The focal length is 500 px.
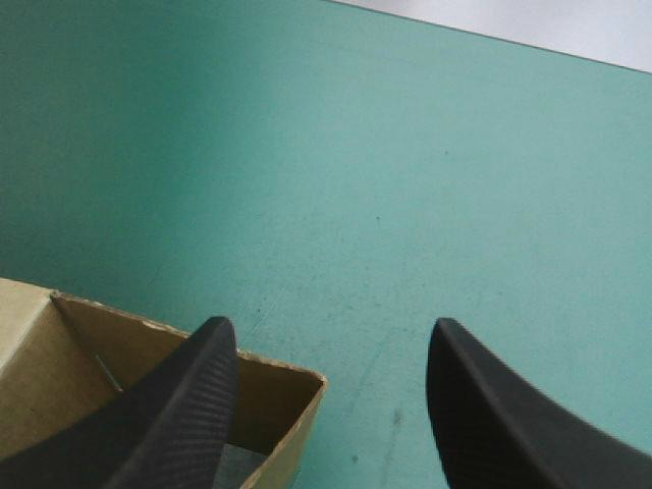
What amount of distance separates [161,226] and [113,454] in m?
0.330

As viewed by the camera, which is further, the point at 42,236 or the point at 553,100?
the point at 553,100

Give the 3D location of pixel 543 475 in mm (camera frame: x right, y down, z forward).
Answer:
(27, 31, 63)

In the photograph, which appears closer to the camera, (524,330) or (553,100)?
(524,330)

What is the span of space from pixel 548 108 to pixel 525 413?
428 millimetres

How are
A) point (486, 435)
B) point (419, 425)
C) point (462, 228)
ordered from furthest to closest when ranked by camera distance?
point (462, 228) → point (419, 425) → point (486, 435)

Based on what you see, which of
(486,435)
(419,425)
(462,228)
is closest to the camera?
(486,435)

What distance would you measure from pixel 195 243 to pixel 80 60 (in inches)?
7.77

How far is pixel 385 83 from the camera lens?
45.1 cm

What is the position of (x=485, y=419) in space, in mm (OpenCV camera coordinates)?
(27, 33, 85)

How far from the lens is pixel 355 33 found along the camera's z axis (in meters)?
0.472

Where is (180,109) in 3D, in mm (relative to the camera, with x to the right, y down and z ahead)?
(-121, -93, 423)

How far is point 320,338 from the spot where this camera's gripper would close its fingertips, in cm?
24.1

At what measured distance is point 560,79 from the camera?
466mm

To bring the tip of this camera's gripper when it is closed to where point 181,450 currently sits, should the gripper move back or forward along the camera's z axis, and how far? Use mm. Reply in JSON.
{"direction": "back", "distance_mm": 39}

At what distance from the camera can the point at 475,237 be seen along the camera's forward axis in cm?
39.6

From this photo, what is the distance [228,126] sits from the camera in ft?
1.377

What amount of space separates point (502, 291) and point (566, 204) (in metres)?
0.098

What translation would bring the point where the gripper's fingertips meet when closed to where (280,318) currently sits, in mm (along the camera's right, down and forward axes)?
(-33, 38, 239)

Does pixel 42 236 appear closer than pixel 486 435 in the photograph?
No

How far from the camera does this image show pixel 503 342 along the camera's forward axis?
0.365 metres

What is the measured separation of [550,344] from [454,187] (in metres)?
0.138

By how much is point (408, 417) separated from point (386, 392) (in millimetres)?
21

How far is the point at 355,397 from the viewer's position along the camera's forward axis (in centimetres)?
34.4

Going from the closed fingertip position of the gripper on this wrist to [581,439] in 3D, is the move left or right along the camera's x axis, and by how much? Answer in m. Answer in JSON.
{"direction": "right", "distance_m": 0.035}

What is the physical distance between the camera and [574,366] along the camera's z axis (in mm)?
362

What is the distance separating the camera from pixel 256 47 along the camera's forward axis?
455mm
